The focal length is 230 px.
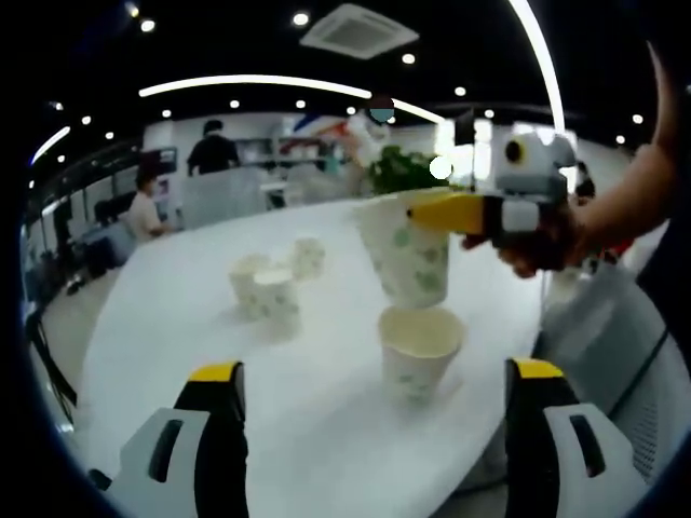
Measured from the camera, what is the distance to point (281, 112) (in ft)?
13.611

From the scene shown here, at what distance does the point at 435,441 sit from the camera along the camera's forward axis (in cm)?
15.7

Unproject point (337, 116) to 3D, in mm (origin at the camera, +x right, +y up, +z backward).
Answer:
(-809, 3845, -4980)

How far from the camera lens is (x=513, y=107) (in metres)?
3.074

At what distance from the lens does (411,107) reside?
4382mm

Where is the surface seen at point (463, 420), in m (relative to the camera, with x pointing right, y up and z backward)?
(0.093, -0.152, -0.175)

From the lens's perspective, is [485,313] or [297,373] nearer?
[297,373]

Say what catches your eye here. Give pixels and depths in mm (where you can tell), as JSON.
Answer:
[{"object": "upright cup", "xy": [420, 351]}, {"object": "white worktop", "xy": [184, 324], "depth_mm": 278}]

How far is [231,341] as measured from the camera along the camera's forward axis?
26.6 centimetres

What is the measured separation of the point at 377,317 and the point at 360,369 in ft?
0.335

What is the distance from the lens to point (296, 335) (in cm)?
29.3

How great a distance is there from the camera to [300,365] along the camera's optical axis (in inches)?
9.61

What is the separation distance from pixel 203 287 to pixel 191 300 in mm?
51

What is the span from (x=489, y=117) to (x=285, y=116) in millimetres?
4744

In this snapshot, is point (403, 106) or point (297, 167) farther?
point (403, 106)

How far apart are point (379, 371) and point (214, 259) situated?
0.533m

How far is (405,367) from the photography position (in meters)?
0.175

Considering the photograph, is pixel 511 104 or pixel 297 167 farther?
pixel 511 104
